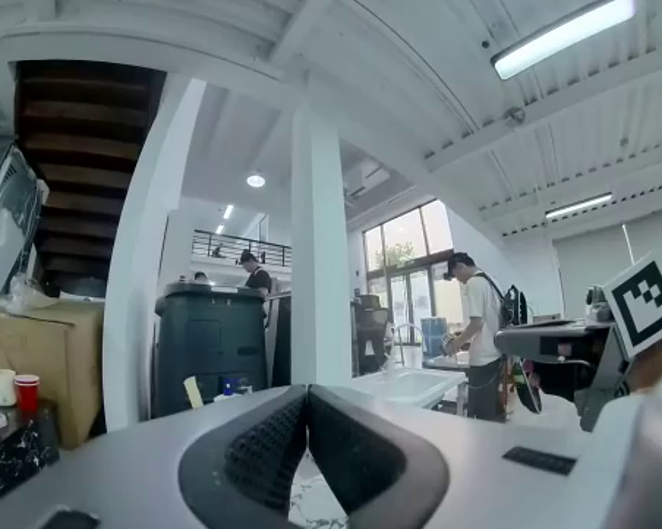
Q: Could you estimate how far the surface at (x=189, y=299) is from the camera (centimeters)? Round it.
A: I'd say 91 centimeters.
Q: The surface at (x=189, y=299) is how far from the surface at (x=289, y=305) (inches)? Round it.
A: 25 inches
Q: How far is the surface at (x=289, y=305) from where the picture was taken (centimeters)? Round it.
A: 140 centimeters, roughly.
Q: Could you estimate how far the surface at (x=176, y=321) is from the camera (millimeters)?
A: Its depth is about 848 millimeters.
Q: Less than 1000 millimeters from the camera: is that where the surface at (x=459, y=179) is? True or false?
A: False
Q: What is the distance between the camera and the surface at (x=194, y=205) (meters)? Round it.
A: It's 5.34 meters away.
